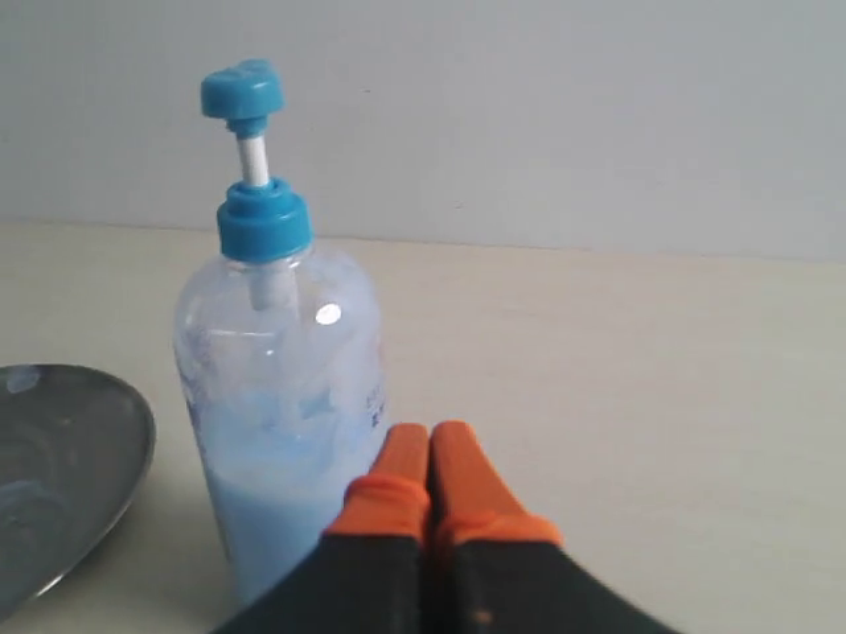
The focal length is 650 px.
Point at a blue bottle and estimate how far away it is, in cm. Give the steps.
Pixel: (284, 396)
Opposite edges: (175, 351), (374, 299)
Size in the image = √((374 - 175)² + (351 - 299)²) = 206 px
Physical size ≈ 8.2 cm
Depth = focal length · physical size / size in the image = 650 · 8.2 / 206 = 25.9 cm
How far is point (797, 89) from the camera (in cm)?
57.5
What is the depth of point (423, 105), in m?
0.656
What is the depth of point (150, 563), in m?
0.376
